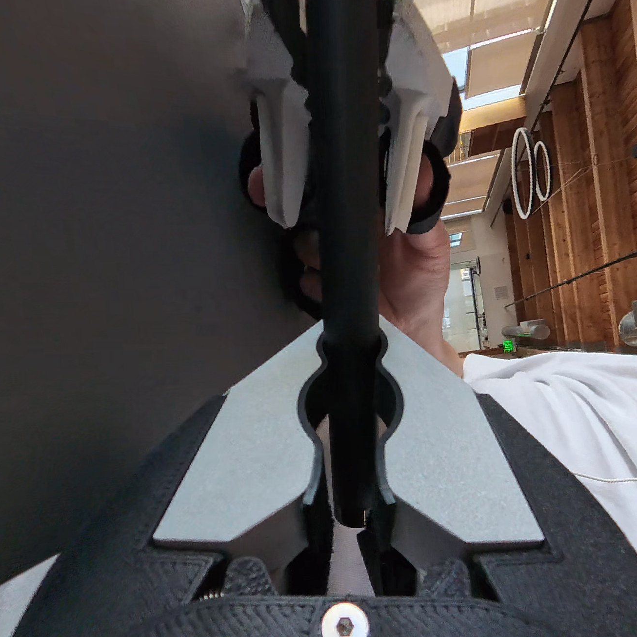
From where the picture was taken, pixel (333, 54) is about 89 millimetres away.
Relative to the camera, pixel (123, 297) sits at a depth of 111 millimetres.
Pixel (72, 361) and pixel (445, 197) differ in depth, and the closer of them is pixel (72, 361).
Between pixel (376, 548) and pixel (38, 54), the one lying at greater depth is pixel (376, 548).
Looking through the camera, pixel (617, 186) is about 4443 millimetres away.
